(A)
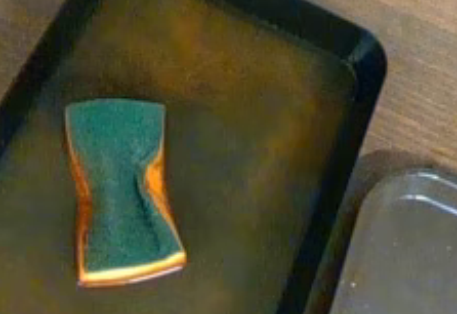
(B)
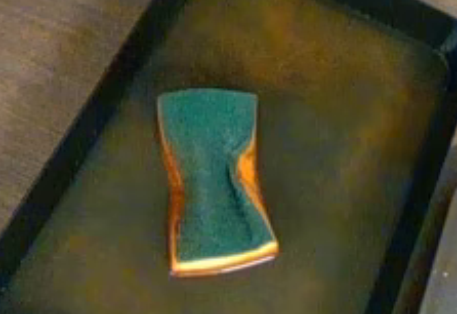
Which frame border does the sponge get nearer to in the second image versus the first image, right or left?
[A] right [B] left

A

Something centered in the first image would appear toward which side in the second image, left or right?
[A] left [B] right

B

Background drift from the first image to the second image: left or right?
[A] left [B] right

B

